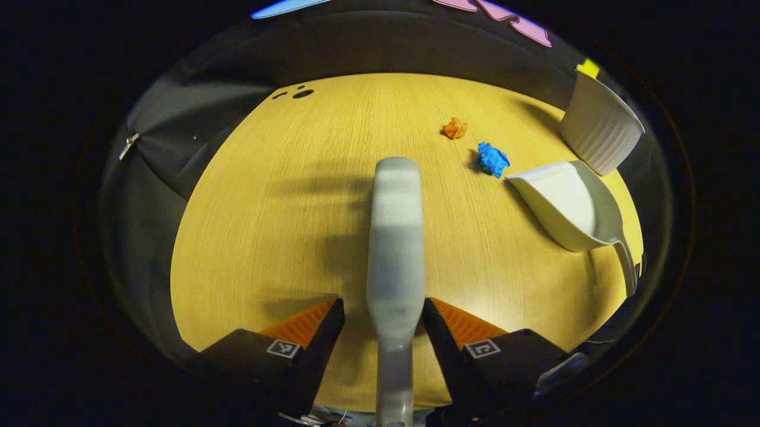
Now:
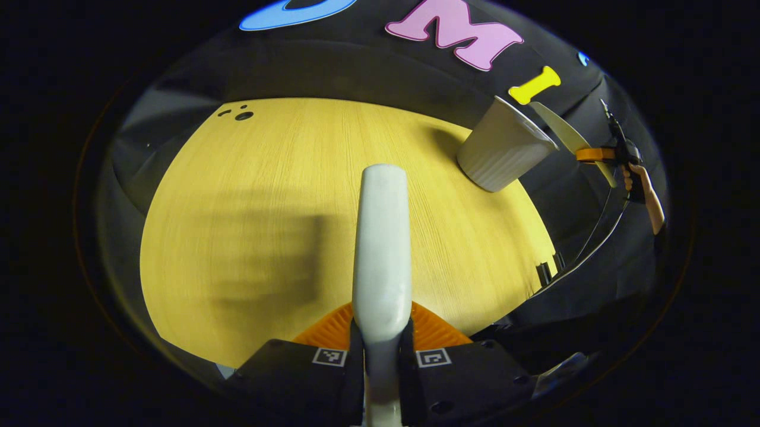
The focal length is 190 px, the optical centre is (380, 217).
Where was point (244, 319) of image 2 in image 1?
hidden
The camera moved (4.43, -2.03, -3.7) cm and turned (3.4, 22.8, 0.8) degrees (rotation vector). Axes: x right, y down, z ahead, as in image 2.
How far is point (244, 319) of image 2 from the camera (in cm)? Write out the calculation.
In image 1: hidden, so can't triangulate
Depth by eye: about 15.7 cm
